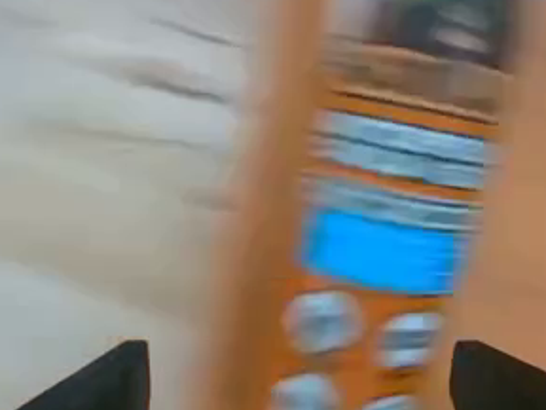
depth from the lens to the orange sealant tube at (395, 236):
153 millimetres
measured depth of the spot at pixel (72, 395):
79 millimetres
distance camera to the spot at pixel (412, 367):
160 millimetres
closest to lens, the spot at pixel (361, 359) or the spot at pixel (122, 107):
The spot at pixel (361, 359)
